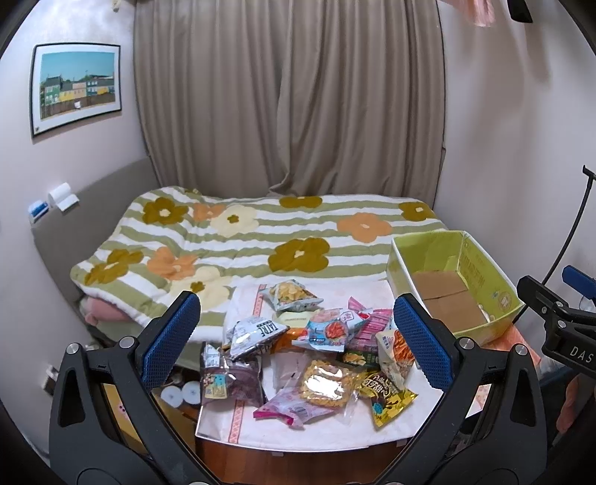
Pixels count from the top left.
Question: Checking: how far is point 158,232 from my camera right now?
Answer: The camera is 41.1 inches from point 158,232.

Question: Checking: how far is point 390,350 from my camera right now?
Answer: The camera is 12.2 inches from point 390,350.

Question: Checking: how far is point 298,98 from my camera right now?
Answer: The camera is 49.3 inches from point 298,98.

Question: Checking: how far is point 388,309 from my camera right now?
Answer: The camera is 16.7 inches from point 388,309.

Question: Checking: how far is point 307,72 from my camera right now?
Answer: The camera is 45.9 inches from point 307,72.

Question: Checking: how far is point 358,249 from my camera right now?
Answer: The camera is 40.2 inches from point 358,249.

